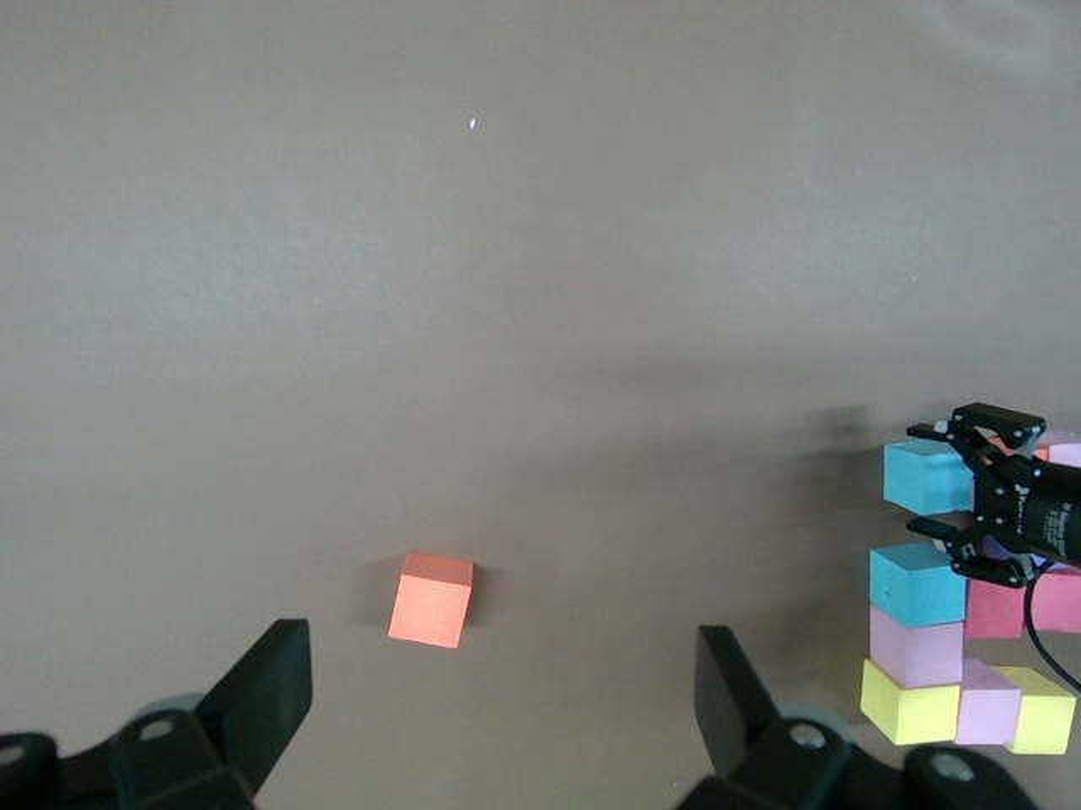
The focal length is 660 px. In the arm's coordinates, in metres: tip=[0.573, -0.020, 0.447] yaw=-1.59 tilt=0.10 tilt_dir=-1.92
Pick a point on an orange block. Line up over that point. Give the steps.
Orange block: at (436, 583)
Spot straight below the gripper: (491, 422)
Gap right in the picture ~ -0.052 m
Gap up in the picture ~ -0.133 m
Picture right, in the arm's axes = (cos(yaw), sin(yaw)) = (cos(-1.59), sin(-1.59)) = (-0.019, -1.000)
Picture up, in the arm's axes = (-sin(yaw), cos(yaw)) = (1.000, -0.019)
Move = gap right * picture right + gap up * picture up = -0.052 * (-0.019, -1.000) + (-0.133) * (1.000, -0.019) = (-0.132, 0.055) m
New position = tip + move = (0.573, -0.020) + (-0.132, 0.055) = (0.441, 0.035) m
Distance to move = sqrt((-0.132)**2 + 0.055**2) = 0.143 m
Lined up already (within 0.02 m)? 0.143 >= 0.02, so no
